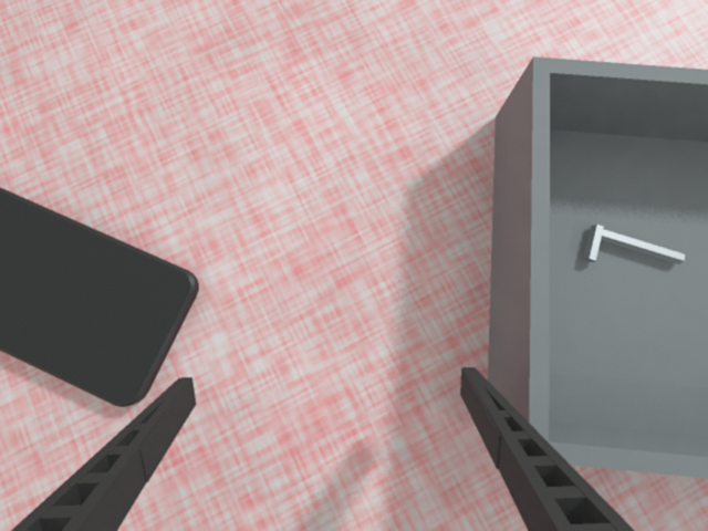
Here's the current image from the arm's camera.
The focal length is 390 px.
So how far away from us is the spot at pixel (264, 217) in this picture in inches? About 8.0 inches
The hex key at (627, 243) is how far from the camera in inches? About 7.6 inches
camera to the phone at (86, 302) distance pls
(in inches) About 7.4 inches
